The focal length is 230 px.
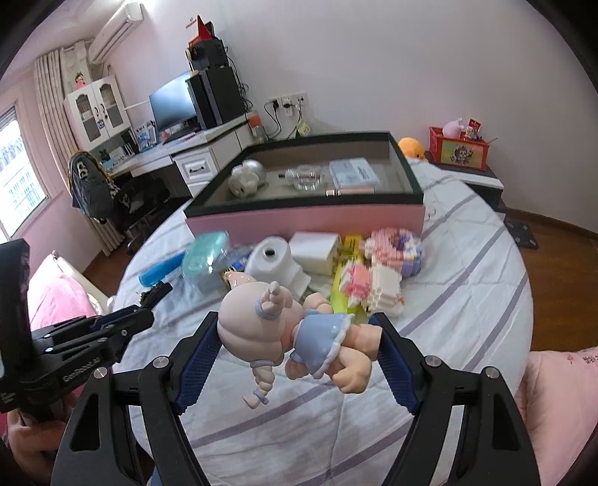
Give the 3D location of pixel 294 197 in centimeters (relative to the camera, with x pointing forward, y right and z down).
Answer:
(22.4, 0.0, -5.9)

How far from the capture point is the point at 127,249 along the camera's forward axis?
1811 mm

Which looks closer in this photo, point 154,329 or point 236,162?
point 154,329

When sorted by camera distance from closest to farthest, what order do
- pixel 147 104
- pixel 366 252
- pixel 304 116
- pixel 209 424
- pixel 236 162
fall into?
pixel 209 424, pixel 366 252, pixel 236 162, pixel 304 116, pixel 147 104

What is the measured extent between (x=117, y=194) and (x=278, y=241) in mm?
1764

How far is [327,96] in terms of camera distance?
1121 millimetres

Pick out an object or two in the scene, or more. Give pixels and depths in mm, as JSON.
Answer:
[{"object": "pink block toys", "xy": [378, 273], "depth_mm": 172}, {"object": "pink box", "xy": [307, 221], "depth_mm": 237}, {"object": "baby doll", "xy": [295, 329], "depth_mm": 99}]

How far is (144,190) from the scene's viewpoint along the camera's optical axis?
5.068 ft

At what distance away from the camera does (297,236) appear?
0.243 m

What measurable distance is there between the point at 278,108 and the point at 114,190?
4.353ft

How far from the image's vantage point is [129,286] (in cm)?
27.0

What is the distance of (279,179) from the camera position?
1.280ft

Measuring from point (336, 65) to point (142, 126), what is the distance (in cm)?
183.7

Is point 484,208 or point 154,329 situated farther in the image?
point 484,208

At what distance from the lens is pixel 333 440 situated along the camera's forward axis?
111mm

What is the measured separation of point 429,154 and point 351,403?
53.96 inches

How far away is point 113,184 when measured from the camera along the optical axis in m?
1.330

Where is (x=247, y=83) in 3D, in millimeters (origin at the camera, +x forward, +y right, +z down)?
(1177, -310, -1132)
